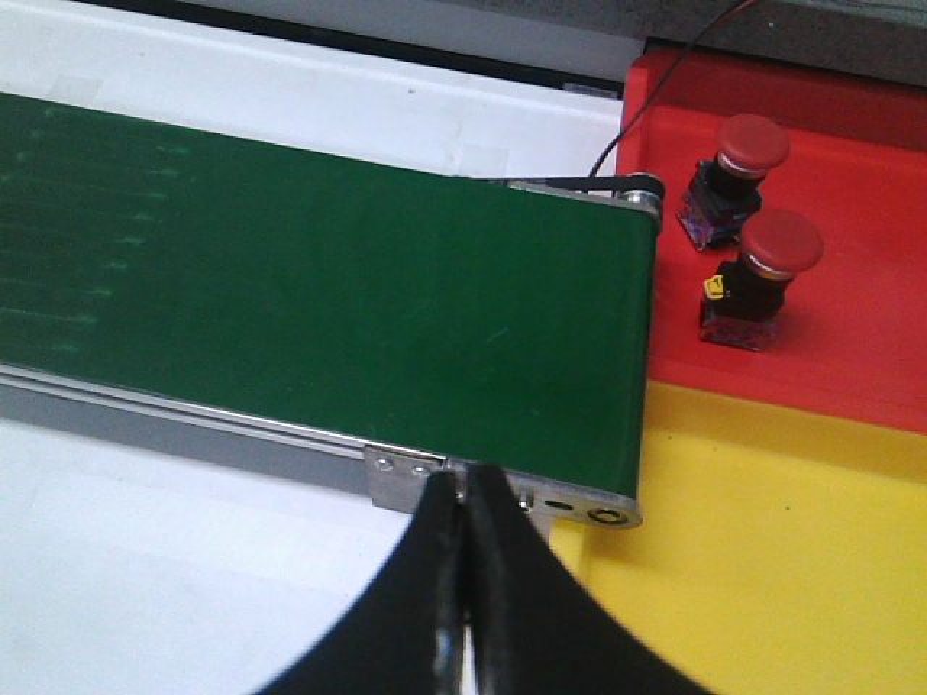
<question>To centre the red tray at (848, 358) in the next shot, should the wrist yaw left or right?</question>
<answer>Right</answer>
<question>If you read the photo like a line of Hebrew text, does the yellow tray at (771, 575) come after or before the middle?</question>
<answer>Before</answer>
